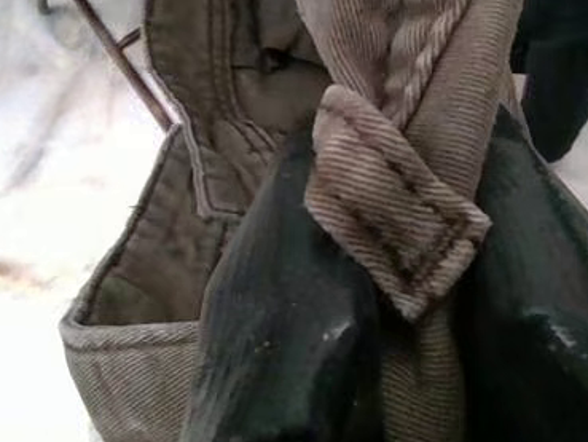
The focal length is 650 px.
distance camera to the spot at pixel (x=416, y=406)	6 cm.
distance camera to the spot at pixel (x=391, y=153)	6 cm.
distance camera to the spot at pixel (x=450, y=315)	6 cm.
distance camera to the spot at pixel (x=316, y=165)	6 cm.
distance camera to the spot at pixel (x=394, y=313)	6 cm.
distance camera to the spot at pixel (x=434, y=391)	6 cm.
